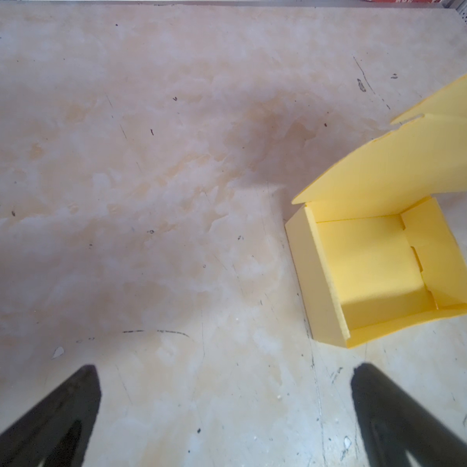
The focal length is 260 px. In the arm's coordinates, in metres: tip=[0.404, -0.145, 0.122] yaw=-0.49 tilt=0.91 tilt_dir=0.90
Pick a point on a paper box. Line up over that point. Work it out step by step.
Paper box: pixel (383, 276)
Going straight down, the gripper lands at: (189, 370)
Gap right in the picture ≈ 0.192 m
Gap up in the picture ≈ 0.078 m
Picture right, in the arm's axes = (cos(yaw), sin(yaw)) = (cos(-0.49), sin(-0.49)) = (0.882, -0.471)
Picture up, in the arm's axes = (-sin(yaw), cos(yaw)) = (0.471, 0.882)
Move = gap right × picture right + gap up × picture up = 0.192 × (0.882, -0.471) + 0.078 × (0.471, 0.882) = (0.206, -0.022) m
New position = tip + move = (0.404, -0.145) + (0.206, -0.022) = (0.610, -0.167) m
Length of the move = √(0.206² + (-0.022)²) = 0.207 m
Already lined up (within 0.02 m)? 0.207 ≥ 0.02, so no
